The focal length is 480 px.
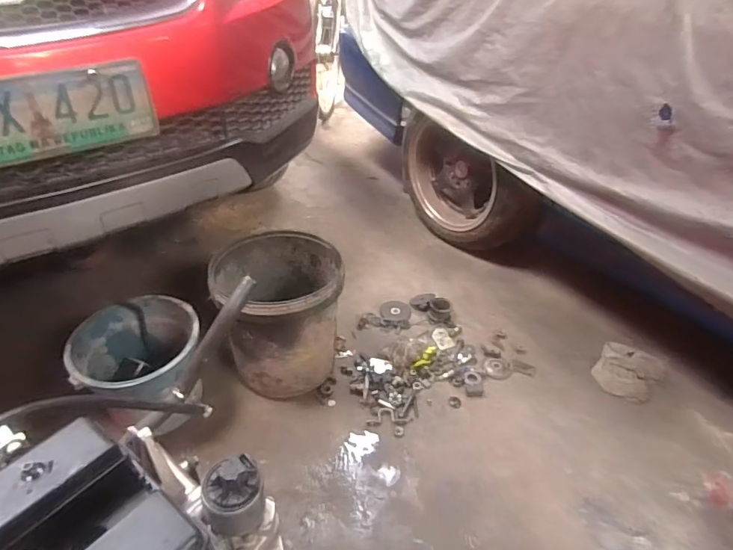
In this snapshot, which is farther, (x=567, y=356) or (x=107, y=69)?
(x=567, y=356)

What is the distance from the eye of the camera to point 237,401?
3.841ft

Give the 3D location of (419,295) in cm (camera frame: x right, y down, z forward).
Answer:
(16.4, 6.4, 150.6)

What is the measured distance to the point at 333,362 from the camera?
127.6cm

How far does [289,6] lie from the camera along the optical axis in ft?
4.28

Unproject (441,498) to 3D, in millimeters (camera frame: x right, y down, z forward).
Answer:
(161, 480, 1035)

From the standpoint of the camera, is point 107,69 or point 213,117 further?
point 213,117

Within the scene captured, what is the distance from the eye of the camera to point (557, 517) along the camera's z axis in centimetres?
102.4

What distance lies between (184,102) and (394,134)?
1018 mm

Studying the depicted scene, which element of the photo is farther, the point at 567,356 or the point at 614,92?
the point at 567,356

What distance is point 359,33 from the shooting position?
1819 mm

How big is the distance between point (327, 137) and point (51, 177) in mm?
1733

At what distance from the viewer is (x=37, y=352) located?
1.45 metres

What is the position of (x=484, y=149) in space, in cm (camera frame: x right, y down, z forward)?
(36.0, -38.3, 147.6)

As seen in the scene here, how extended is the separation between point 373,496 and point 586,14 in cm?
123.5

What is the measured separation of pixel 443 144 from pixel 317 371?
0.97m

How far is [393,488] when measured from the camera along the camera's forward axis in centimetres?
105.1

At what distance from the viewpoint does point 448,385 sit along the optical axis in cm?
124.5

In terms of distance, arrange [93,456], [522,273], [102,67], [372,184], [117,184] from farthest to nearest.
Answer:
[372,184] > [522,273] > [117,184] > [102,67] > [93,456]

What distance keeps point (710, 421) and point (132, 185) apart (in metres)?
1.47

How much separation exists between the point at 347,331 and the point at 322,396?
24.1cm

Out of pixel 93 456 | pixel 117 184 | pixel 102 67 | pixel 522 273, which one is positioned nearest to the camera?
pixel 93 456

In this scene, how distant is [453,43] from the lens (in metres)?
1.50
